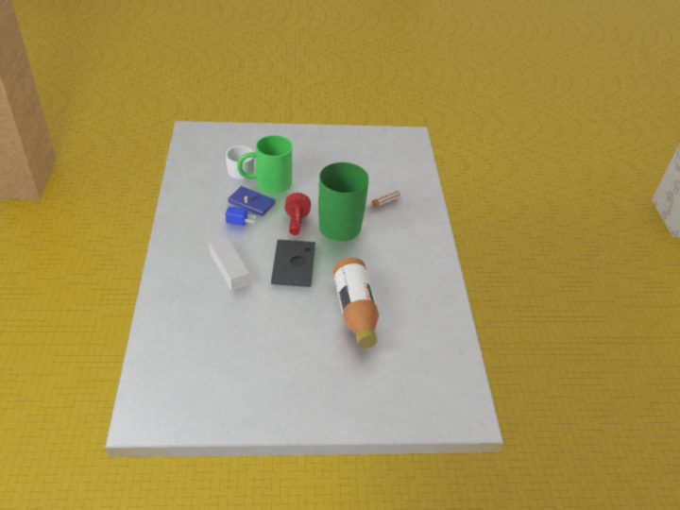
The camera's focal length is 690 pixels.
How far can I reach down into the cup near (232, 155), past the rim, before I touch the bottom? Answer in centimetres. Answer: approx. 3.7 centimetres
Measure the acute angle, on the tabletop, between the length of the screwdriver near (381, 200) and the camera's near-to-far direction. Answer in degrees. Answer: approx. 52 degrees
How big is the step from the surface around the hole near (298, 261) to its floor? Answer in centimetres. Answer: approx. 0.6 centimetres
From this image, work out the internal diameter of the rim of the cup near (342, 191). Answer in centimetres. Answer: approx. 8.4 centimetres
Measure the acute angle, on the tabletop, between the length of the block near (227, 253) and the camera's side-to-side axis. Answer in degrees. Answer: approx. 61 degrees
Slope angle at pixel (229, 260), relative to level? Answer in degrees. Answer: approx. 0 degrees
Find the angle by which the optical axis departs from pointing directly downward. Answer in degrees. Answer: approx. 45 degrees
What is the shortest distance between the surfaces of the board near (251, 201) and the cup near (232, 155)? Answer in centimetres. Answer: approx. 3.1 centimetres
